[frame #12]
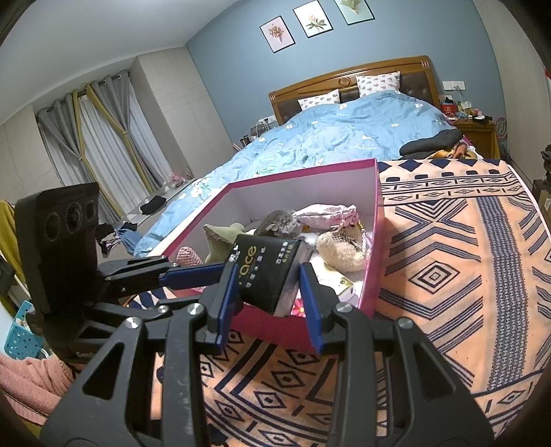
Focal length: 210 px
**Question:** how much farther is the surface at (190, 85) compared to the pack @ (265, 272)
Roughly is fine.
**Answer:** About 2.2 metres.

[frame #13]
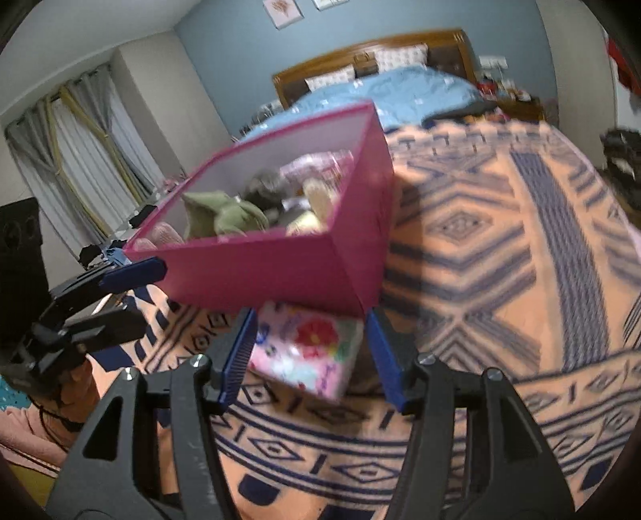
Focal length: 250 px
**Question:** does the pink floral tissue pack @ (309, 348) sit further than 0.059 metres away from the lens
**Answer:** yes

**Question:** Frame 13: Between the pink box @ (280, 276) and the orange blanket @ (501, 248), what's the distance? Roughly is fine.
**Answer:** approx 0.2 metres

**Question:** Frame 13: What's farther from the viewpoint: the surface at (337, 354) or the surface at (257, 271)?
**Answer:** My answer is the surface at (257, 271).

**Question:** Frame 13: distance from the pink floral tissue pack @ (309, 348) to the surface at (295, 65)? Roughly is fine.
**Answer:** Around 2.4 metres.

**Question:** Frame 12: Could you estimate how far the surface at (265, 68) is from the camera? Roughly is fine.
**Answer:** Looks like 2.0 metres.

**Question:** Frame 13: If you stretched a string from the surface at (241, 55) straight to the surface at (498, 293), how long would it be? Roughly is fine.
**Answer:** The distance is about 2.8 metres.

